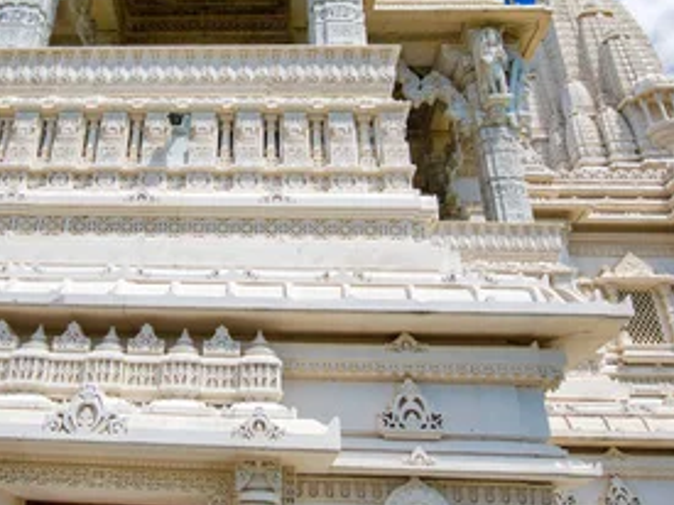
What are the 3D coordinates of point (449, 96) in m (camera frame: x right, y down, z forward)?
(2.36, -3.44, 16.06)

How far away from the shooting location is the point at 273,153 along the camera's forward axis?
9082 mm

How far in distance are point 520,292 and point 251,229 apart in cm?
299

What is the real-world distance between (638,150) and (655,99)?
223 centimetres

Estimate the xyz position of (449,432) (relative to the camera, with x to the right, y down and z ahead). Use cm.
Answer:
(96, 161, 692)

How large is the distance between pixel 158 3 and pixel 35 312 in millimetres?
10493

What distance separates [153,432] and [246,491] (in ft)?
3.21

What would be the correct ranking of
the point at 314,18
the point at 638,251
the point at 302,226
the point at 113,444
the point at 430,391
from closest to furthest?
the point at 113,444 → the point at 430,391 → the point at 302,226 → the point at 314,18 → the point at 638,251

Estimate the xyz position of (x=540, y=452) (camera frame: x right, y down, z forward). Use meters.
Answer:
(1.72, 1.74, 6.91)

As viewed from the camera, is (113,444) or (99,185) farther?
(99,185)

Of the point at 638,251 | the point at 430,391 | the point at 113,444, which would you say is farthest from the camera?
the point at 638,251

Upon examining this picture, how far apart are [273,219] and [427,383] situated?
258 centimetres

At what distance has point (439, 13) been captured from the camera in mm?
15653

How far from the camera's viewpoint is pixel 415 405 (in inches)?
275

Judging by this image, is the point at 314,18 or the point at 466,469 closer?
the point at 466,469

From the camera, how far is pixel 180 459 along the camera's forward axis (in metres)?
6.24

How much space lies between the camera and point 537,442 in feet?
22.8

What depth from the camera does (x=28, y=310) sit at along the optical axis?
6.63 metres

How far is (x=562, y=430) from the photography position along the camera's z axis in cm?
1015

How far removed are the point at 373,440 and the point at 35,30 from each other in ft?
24.7

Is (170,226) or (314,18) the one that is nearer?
(170,226)

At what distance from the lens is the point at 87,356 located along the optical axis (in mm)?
6529

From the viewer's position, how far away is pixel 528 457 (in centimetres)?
685
